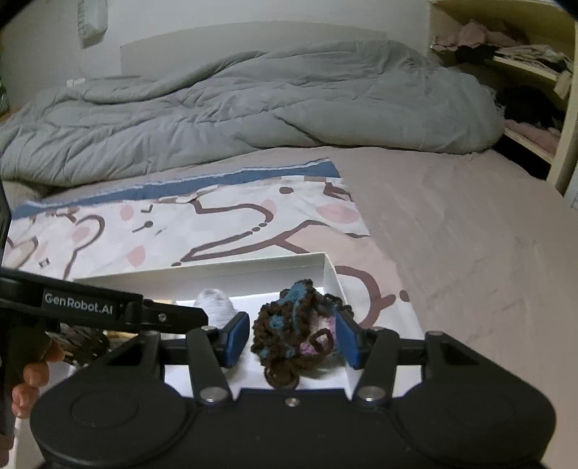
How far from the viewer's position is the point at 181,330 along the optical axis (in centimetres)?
14.1

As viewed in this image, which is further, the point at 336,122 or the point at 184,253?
the point at 336,122

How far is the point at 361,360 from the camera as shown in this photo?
0.094 metres

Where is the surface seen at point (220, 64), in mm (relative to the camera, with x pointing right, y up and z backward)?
(-273, 681, -783)

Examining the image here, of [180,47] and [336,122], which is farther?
[180,47]

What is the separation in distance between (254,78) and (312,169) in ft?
1.617

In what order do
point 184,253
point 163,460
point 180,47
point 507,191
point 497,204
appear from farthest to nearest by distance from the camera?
point 180,47 > point 507,191 > point 497,204 > point 184,253 > point 163,460

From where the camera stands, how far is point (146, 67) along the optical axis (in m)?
0.816

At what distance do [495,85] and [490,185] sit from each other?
71.4 cm

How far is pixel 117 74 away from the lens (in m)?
0.800

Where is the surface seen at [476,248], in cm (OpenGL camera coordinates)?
(29.6, 0.4, -36.9)

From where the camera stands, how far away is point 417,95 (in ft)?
2.234

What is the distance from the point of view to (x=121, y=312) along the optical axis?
106mm

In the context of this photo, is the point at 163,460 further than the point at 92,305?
No

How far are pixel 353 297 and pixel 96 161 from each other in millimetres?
713

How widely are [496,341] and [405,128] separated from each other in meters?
0.599

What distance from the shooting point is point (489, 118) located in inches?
24.75

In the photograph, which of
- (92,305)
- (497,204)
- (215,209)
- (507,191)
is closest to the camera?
(92,305)

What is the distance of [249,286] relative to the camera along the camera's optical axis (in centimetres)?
29.2

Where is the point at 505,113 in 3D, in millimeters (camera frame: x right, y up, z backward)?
(808, 527, -693)

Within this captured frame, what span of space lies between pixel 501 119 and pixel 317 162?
723 millimetres

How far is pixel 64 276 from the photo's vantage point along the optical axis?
30.9cm

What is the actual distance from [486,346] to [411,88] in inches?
31.20
